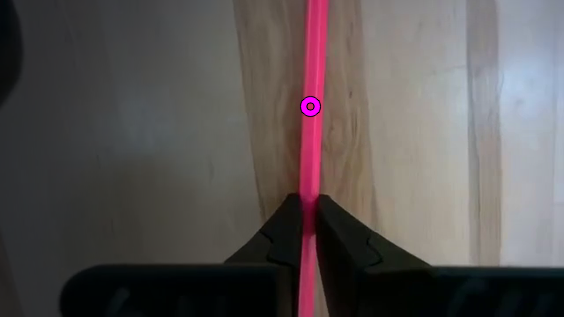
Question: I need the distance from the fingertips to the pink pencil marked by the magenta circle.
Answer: approx. 1.7 inches

